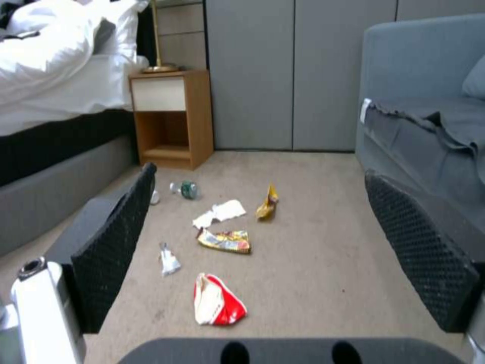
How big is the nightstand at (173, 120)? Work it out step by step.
Actual span ≈ 46.1 cm
Edges: (135, 123), (211, 118)
Apparent span = sqrt((211 - 135)^2 + (123 - 118)^2) = 76 px
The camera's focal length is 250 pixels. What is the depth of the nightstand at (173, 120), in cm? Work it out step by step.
Distance from the camera = focal length * actual span / apparent span = 250 * 46.1 / 76 = 151.6 cm
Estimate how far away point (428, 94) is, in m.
1.211
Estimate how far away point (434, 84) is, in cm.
119.5
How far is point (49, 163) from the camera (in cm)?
100.1
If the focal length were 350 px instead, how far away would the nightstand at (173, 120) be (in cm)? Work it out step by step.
Distance from the camera = focal length * actual span / apparent span = 350 * 46.1 / 76 = 212.3 cm
